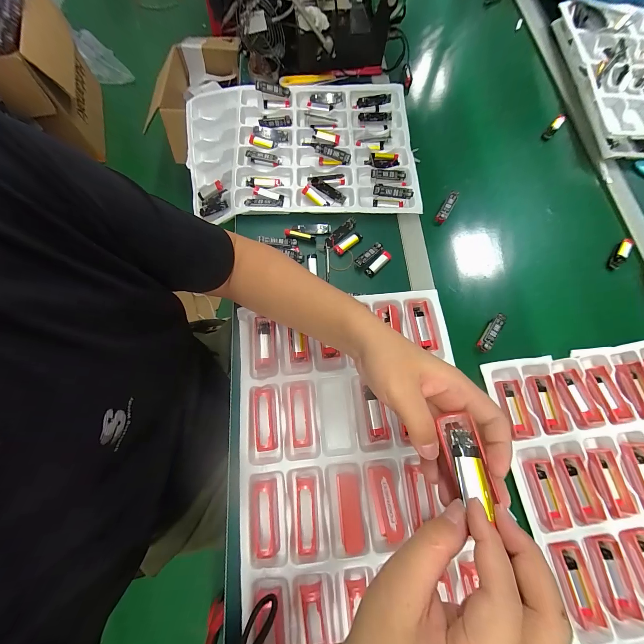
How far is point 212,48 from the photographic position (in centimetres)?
125.9

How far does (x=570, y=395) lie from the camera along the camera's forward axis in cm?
41.4

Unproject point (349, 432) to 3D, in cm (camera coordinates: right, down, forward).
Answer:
(3.8, 15.5, 38.4)

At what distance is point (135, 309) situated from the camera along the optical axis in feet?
0.804

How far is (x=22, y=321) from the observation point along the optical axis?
0.171 metres

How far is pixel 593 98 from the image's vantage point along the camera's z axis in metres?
0.628

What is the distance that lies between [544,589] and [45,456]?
310 millimetres

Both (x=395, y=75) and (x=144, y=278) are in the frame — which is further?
(x=395, y=75)

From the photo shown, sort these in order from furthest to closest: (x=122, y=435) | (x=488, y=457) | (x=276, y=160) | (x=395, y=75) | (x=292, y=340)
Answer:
1. (x=395, y=75)
2. (x=276, y=160)
3. (x=292, y=340)
4. (x=122, y=435)
5. (x=488, y=457)

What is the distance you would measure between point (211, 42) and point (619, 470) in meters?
1.974

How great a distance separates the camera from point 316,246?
0.481m

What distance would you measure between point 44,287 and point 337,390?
31.9 cm

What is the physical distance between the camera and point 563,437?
1.270ft

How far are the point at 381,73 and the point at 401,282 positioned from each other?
52.6 centimetres

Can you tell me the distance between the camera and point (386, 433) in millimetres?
373

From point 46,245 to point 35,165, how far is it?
0.050 meters

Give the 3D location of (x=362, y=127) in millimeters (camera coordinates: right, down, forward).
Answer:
(83, -403, 566)

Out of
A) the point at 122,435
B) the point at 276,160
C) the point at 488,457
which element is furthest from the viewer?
the point at 276,160

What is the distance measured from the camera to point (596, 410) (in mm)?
402

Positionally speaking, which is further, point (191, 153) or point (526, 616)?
point (191, 153)

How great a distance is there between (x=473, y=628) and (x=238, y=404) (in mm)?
314

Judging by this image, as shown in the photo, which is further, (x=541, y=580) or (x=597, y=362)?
(x=597, y=362)

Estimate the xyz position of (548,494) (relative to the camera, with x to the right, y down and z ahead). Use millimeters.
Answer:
(305, 231, 368)
